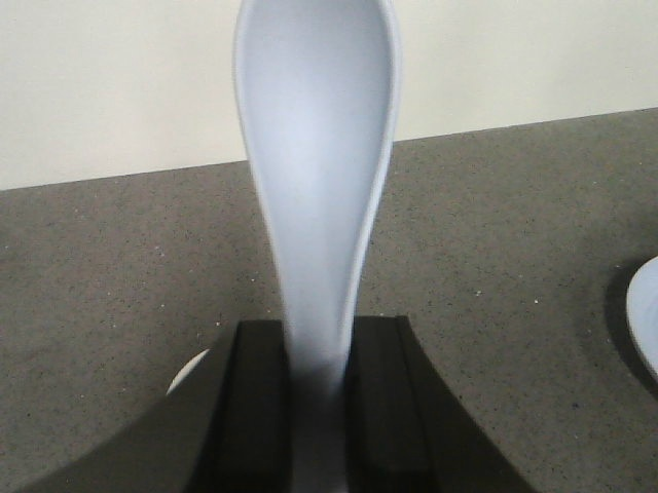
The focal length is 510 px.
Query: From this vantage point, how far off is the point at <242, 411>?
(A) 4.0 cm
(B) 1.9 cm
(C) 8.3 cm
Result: (C) 8.3 cm
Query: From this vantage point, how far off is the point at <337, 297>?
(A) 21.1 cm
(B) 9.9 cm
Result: (B) 9.9 cm
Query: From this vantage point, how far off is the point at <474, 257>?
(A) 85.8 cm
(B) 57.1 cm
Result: (B) 57.1 cm
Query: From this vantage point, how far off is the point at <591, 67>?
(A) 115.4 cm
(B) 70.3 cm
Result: (B) 70.3 cm
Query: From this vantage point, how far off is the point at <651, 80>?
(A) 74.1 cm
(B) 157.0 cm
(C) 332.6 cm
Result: (A) 74.1 cm
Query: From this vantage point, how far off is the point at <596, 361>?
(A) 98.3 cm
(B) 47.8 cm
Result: (B) 47.8 cm
